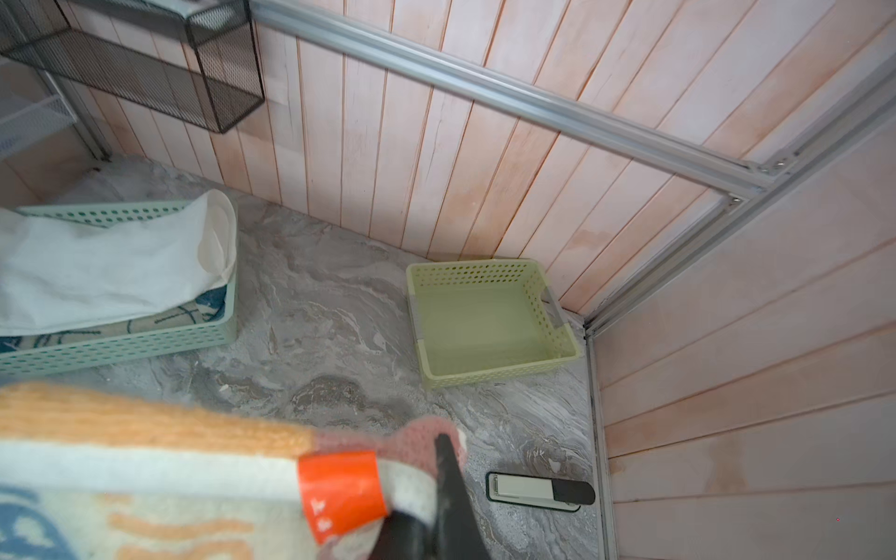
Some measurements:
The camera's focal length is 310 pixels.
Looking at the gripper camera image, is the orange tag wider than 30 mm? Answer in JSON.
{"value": false}

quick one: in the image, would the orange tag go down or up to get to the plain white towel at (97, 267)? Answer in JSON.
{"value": "up"}

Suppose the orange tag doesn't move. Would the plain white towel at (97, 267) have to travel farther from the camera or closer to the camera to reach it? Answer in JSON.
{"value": "closer"}

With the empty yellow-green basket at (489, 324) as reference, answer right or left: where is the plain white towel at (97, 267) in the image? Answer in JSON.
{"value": "left"}

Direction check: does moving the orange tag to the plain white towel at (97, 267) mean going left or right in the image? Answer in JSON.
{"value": "left"}

